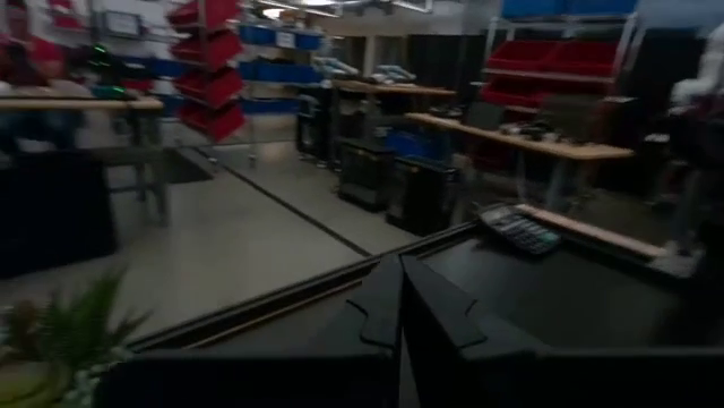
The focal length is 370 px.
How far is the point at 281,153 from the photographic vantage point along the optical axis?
4593 millimetres

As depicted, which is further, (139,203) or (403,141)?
(403,141)

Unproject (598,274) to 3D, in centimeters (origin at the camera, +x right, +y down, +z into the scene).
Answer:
(41.8, 12.0, 64.8)

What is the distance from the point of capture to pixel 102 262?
2.060 meters

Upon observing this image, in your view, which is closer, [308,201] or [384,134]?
[308,201]

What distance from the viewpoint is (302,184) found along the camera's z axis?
360.0 centimetres

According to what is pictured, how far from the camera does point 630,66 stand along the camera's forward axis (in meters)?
3.083

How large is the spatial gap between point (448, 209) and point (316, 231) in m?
0.983

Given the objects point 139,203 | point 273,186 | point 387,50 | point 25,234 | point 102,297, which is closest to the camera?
point 102,297

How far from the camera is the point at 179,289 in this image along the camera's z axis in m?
1.868

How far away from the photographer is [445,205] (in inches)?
104.67

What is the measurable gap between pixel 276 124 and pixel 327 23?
1.581m

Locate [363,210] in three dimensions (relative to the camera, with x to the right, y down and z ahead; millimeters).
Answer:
(-6, 25, 3108)

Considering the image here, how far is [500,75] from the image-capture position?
141.31 inches

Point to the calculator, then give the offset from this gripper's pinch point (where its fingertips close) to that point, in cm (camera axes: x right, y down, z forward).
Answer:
[517,228], offset (30.3, 2.4, 63.8)

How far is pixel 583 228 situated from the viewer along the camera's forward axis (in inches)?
32.34

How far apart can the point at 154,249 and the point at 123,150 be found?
64.9cm

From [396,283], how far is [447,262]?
0.585 meters
